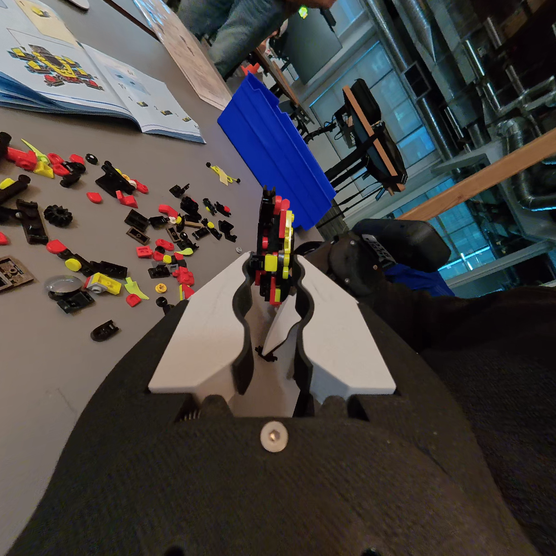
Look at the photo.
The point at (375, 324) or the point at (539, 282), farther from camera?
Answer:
the point at (539, 282)
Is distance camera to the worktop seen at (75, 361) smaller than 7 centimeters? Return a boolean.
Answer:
false
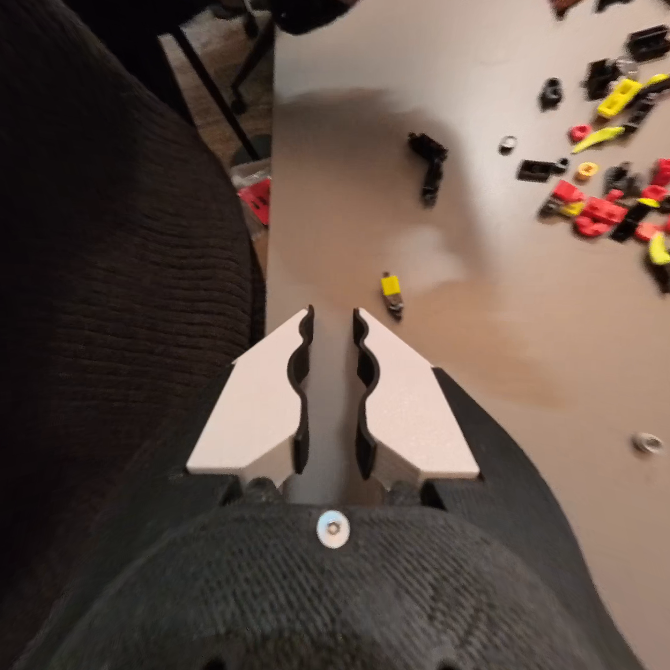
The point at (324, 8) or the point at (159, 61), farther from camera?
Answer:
the point at (159, 61)
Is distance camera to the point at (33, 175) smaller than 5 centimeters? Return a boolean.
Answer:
false
